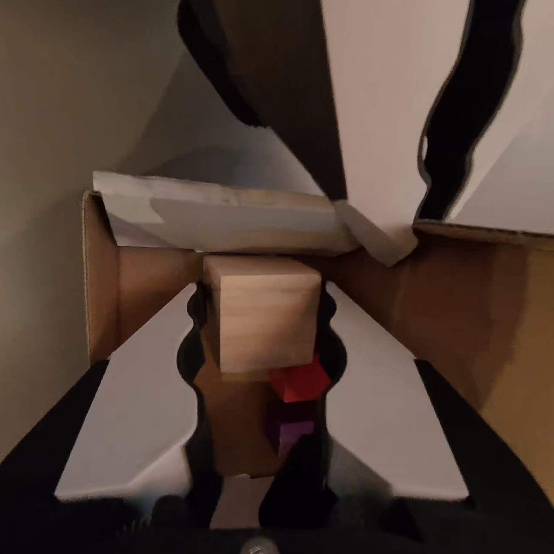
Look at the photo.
A straight line from the red cube @ column 302, row 384 to the purple cube @ column 291, row 433 would be 3.2 centimetres long.
From the viewpoint of this photo, the red cube @ column 302, row 384 is 15.8 centimetres away.
From the plain wooden cube @ column 266, row 321 to the mailer box @ column 521, row 352 it is 8.3 centimetres.
